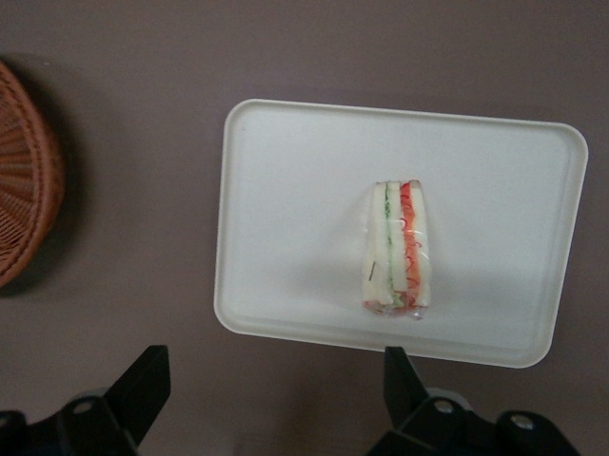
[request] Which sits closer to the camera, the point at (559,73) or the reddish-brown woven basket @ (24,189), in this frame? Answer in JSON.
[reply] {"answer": "point at (559,73)"}
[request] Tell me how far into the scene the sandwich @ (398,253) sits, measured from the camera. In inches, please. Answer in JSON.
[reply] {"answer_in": 14.3}
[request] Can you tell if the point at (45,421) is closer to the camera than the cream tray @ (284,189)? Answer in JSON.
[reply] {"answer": true}
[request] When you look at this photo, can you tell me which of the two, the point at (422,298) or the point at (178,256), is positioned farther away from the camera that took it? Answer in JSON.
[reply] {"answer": "point at (178,256)"}
